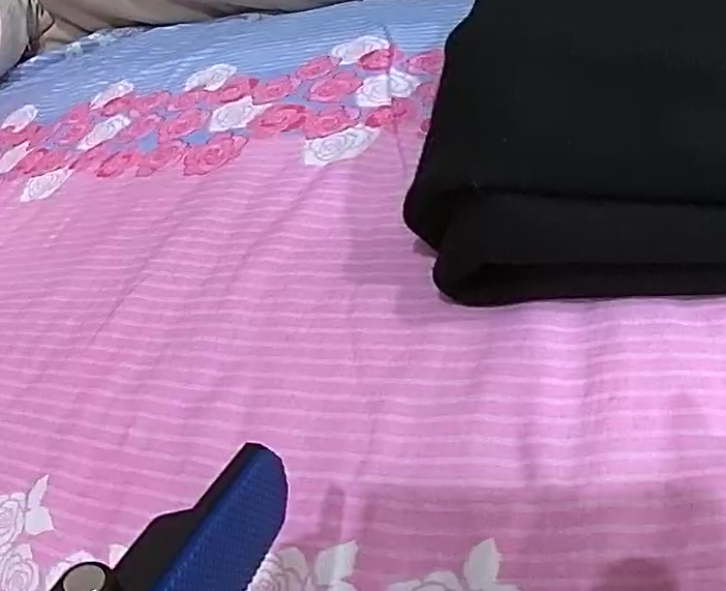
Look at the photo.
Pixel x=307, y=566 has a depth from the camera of 0.15 meters.
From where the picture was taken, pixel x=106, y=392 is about 0.21 meters away.
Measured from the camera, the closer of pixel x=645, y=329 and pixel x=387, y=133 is pixel x=645, y=329.
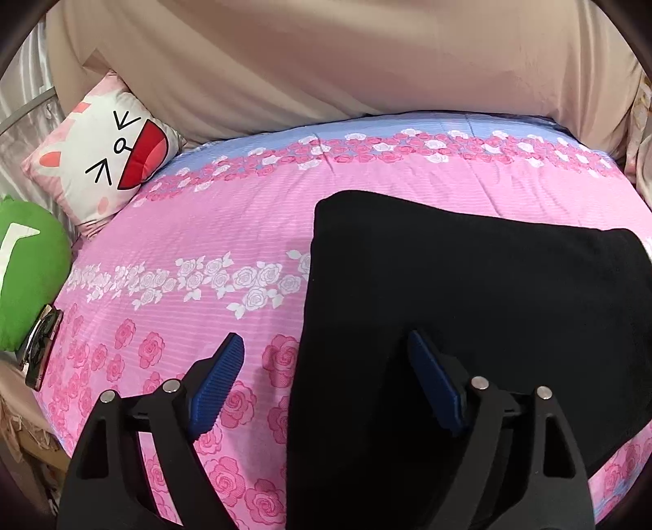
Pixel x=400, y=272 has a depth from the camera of 0.15 meters.
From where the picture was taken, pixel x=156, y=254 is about 0.28 meters away.
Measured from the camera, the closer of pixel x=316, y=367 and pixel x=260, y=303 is pixel x=316, y=367.
